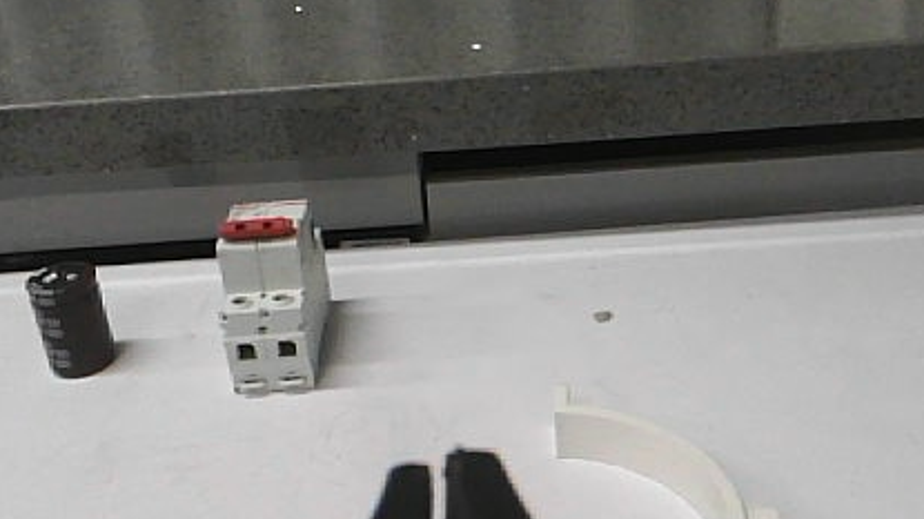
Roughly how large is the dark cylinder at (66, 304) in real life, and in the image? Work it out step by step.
Actual size ≈ 5.1 cm
Opposite edges: (57, 266), (85, 374)
Size in the image = √((85 - 57)² + (374 - 266)²) = 112 px
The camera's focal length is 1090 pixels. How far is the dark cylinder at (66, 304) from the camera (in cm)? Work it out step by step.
Depth = focal length · actual size / size in the image = 1090 · 5.1 / 112 = 49.6 cm
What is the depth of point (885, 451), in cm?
41.0
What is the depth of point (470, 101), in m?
0.546
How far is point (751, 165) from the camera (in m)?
0.580
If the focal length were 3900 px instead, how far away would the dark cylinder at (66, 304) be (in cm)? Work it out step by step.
Depth = focal length · actual size / size in the image = 3900 · 5.1 / 112 = 177.6 cm
